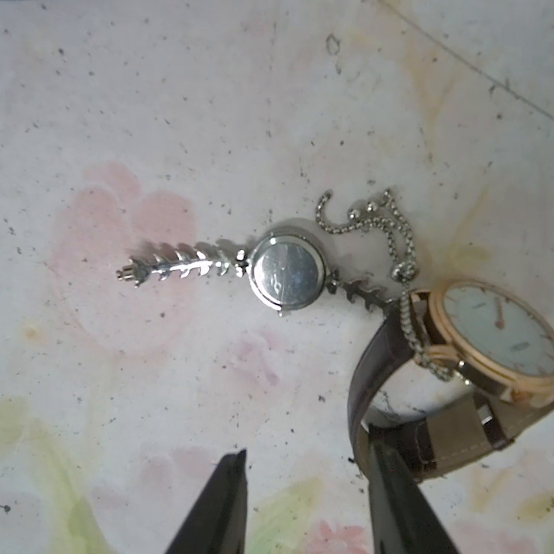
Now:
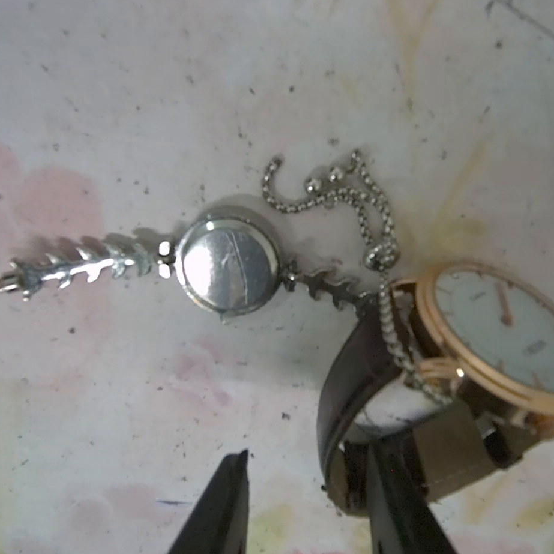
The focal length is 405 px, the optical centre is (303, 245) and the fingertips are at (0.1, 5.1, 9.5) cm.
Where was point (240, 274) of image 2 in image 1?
[295, 278]
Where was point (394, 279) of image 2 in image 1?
[414, 288]
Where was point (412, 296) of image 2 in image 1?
[426, 302]
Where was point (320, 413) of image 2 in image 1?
[350, 397]
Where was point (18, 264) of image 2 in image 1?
[134, 261]
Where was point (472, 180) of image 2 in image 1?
[478, 216]
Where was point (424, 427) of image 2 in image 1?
[435, 417]
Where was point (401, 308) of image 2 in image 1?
[418, 313]
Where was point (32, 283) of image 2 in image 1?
[142, 275]
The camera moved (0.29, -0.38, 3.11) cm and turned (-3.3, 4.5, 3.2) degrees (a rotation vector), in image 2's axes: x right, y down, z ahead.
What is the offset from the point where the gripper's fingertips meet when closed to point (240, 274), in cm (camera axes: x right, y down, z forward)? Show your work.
Match in image 1: (295, 278)
Lens distortion: small
With the camera's turn undone = (295, 278) rotated by (3.3, -4.5, -3.2) degrees = (264, 256)
Disparity in x = 264 - 240 = 24 px
Pixels from centre = 264 - 303 = -39 px
Depth = (focal length · move right - pixels from centre · move ahead) / disparity = (405 · 0.29 - (-39) · 3.11) / 24 = (117.45 - (-121.29)) / 24 = 238.74 / 24 = 9.9 cm
Right of the camera = (x - centre x) · depth / focal length = (240 - 303) · 9.9 / 405 = -1.5 cm
Down from the camera = (y - centre y) · depth / focal length = (274 - 245) · 9.9 / 405 = 0.7 cm
Offset = (right, down, depth) - fingertips = (-1.5, 0.7, 9.9) - (0.1, 5.1, 9.5) = (-1.6, -4.4, 0.4) cm
Between the fingers? no
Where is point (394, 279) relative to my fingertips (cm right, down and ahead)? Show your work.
Match in image 1: (414, 288)
Lens distortion: small
With the camera's turn undone = (414, 288) rotated by (3.3, -4.5, -3.2) degrees = (382, 259)
Disparity in y = 259 - 279 = -20 px
Pixels from centre = 259 - 245 = 14 px
Depth = (focal length · move down - pixels from centre · move ahead) / disparity = (405 · (-0.38) - 14 · 3.11) / (-20) = (-153.9 - 43.54) / (-20) = -197.44 / (-20) = 9.9 cm
Right of the camera = (x - centre x) · depth / focal length = (394 - 303) · 9.9 / 405 = 2.2 cm
Down from the camera = (y - centre y) · depth / focal length = (279 - 245) · 9.9 / 405 = 0.8 cm
Offset = (right, down, depth) - fingertips = (2.2, 0.8, 9.9) - (0.1, 5.1, 9.5) = (2.1, -4.3, 0.4) cm
Between the fingers? no
